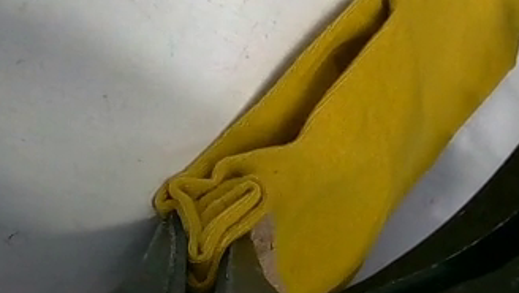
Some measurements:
Is the gripper to the left of the mustard sock at (397, 81) in the image? Reply YES or NO.
YES
What is the distance between the camera and the mustard sock at (397, 81) (m)?
0.195 m
